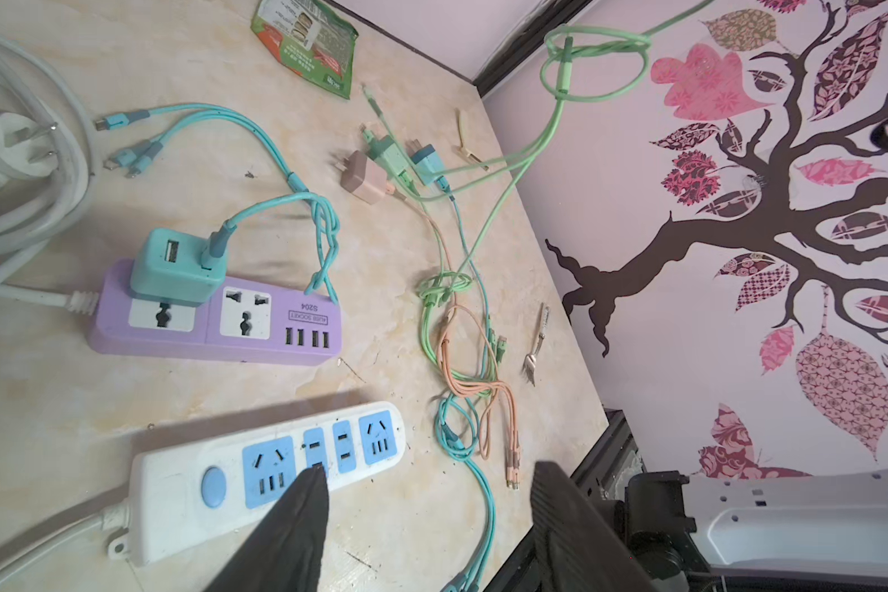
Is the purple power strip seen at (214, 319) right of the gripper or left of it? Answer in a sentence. Aligning the TCP with the purple power strip seen at (214, 319) requires a shift to the left.
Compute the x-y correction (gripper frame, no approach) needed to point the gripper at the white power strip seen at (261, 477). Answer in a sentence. The in-plane displacement from the gripper axis to the white power strip seen at (261, 477) amounts to 104 mm left and 130 mm down.
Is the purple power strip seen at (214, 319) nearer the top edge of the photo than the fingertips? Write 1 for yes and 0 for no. 1.
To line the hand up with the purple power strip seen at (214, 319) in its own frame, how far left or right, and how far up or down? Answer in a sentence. To center the purple power strip seen at (214, 319) on the tool axis, the gripper moves 140 mm left and 53 mm down.
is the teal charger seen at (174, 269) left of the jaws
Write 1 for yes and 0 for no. 1
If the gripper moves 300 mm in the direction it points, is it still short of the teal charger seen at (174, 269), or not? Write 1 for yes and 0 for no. 0
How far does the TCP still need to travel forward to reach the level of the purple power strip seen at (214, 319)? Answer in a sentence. The approach depth from the fingertips to the purple power strip seen at (214, 319) is about 153 mm.
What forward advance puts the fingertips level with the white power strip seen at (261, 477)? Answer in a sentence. Depth-wise, along the approach, the white power strip seen at (261, 477) lies in front of the fingers by 100 mm.
